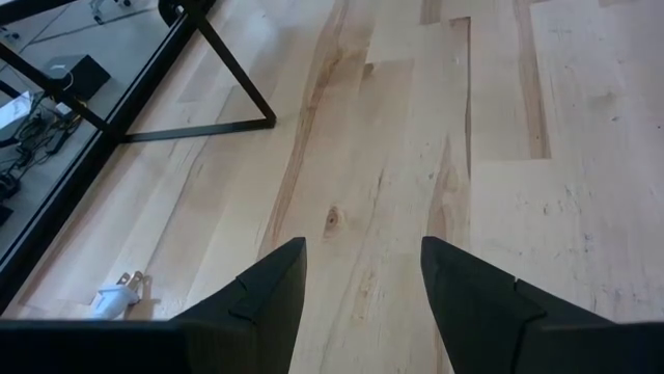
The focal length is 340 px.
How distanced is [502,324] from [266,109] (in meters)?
0.249

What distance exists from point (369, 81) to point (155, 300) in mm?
232

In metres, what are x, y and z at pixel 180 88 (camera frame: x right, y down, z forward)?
(-0.181, -0.118, 0.389)

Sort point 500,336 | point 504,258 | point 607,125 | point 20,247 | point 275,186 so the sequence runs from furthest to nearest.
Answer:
point 20,247 → point 275,186 → point 607,125 → point 504,258 → point 500,336

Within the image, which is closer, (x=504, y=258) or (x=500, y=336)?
(x=500, y=336)

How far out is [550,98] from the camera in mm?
213

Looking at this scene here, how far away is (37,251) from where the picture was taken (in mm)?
304

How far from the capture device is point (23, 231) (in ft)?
0.997

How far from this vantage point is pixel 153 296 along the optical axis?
0.233m

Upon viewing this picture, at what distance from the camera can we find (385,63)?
288mm

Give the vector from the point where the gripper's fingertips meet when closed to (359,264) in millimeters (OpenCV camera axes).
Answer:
(4, 24, 85)

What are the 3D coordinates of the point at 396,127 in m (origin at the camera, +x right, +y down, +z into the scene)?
(0.045, -0.045, 0.243)

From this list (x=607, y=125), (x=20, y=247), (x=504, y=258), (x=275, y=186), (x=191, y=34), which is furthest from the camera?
(x=191, y=34)

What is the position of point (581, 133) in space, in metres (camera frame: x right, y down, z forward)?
(0.143, -0.033, 0.193)

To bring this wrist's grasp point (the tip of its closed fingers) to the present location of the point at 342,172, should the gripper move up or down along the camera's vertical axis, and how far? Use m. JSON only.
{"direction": "up", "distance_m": 0.031}

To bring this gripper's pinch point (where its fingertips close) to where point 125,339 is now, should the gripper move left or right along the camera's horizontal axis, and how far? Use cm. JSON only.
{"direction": "left", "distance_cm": 3.2}

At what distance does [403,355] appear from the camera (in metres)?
0.161

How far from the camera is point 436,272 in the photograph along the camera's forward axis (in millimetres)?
93

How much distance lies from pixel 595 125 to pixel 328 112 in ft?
0.589

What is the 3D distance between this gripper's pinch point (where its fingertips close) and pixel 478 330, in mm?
44

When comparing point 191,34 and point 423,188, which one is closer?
point 423,188

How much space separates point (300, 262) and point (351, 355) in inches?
4.04

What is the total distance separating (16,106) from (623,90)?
9.426 feet

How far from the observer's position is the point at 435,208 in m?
0.198

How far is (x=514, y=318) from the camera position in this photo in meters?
0.061
